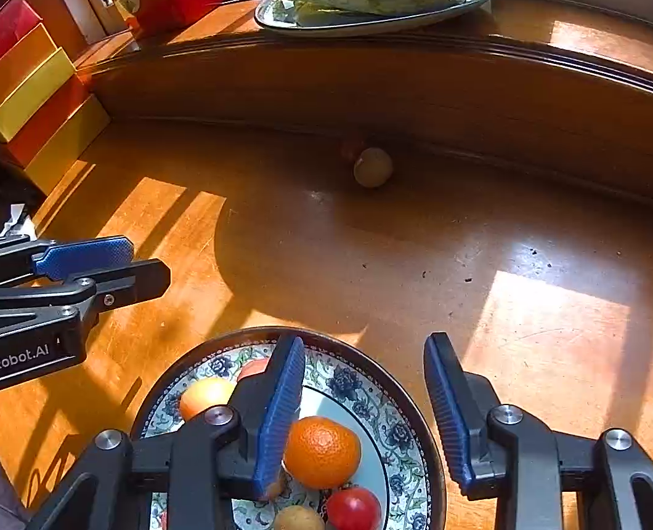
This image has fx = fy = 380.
Looking at this photo, would you say the point at x=64, y=397 is nearer to the camera than the orange at x=323, y=452?
no
Along the viewing direction, how far away is the point at x=71, y=285?
It's roughly 12.7 cm from the lens.
Which sits closer to the camera, the point at x=139, y=34 or the point at x=416, y=151, in this frame?
The point at x=416, y=151 is nearer the lens.
Measure the point at x=109, y=204 to the orange at x=323, y=452, straight line.
They're about 33.9 cm apart.
Give me the direct distance from the point at x=118, y=190 to the point at x=71, y=285.
The distance is about 27.9 cm.
Estimate the distance from the camera to the point at x=118, y=190.
It's roughly 36.2 cm from the lens.
Can you measure the point at x=64, y=397 to the point at x=416, y=151?
About 34.6 cm apart.
What's the distance from my viewpoint to the point at x=254, y=144?
32.9 cm from the camera.
